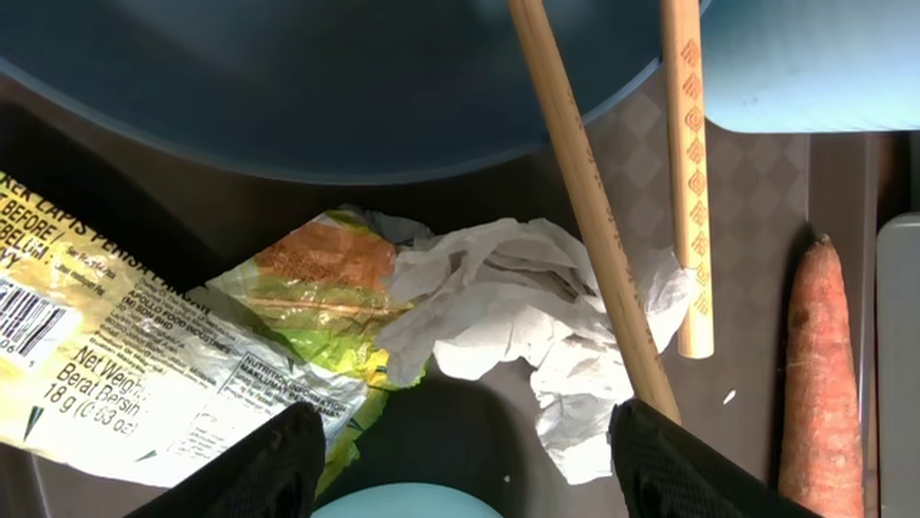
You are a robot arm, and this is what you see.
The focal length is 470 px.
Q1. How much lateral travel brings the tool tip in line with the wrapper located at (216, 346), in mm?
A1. left 62

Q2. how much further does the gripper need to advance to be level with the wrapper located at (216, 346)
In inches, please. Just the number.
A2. 1.0

